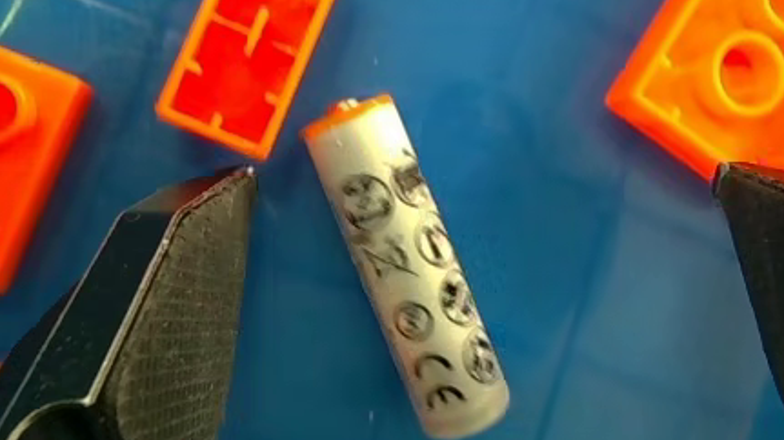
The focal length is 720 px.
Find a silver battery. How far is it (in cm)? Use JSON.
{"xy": [408, 266], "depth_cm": 10.3}
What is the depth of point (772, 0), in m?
0.124
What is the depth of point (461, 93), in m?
0.120
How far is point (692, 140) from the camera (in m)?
0.117
